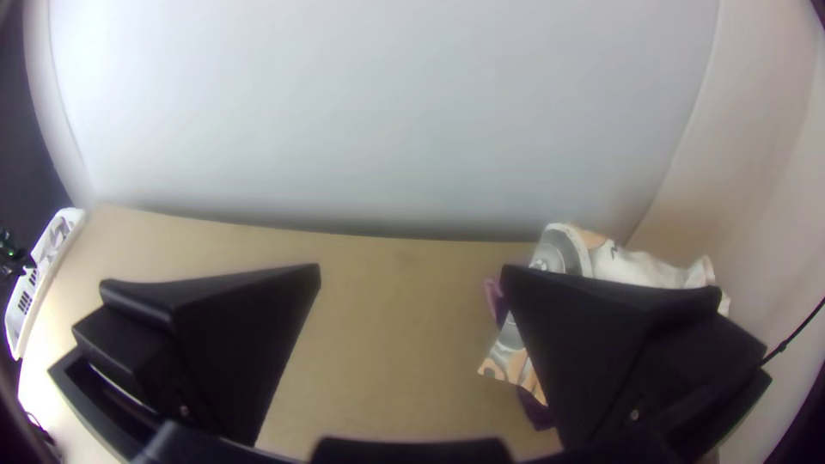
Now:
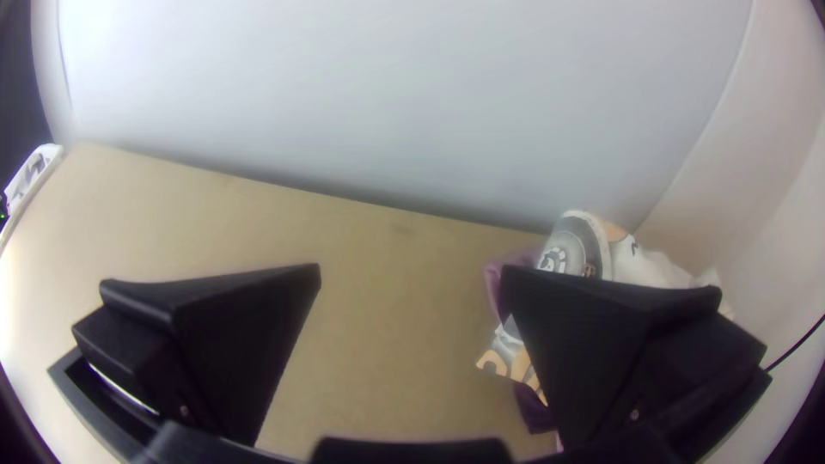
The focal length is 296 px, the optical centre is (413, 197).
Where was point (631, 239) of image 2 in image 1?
[610, 243]
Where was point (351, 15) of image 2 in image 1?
[329, 66]
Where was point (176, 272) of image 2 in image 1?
hidden
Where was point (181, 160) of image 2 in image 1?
[199, 211]
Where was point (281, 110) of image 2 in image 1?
[283, 159]
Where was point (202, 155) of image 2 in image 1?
[217, 205]
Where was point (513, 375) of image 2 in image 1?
[510, 380]
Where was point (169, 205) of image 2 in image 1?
[194, 257]
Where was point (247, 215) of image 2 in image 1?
[266, 259]
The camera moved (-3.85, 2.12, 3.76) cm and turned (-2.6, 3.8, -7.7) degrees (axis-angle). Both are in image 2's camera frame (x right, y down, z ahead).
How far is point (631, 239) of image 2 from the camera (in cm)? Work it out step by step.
In image 1: (610, 243)
Lens distortion: too large to triangulate
Depth by eye ≈ 24.2 cm
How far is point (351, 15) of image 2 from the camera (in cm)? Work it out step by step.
In image 1: (329, 66)
Lens distortion: too large to triangulate
Depth by eye ≈ 35.5 cm
